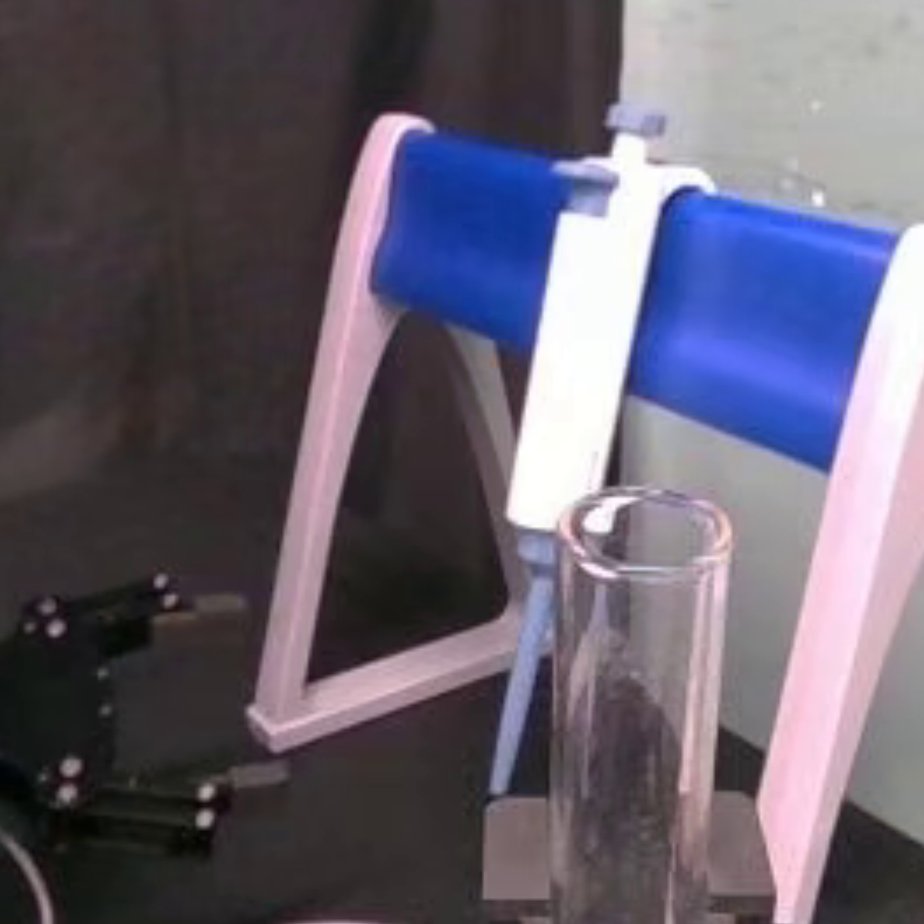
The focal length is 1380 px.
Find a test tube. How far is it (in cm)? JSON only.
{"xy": [631, 922], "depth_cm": 13.6}
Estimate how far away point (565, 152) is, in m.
0.94
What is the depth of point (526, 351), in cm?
50.2
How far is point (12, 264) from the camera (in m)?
0.84
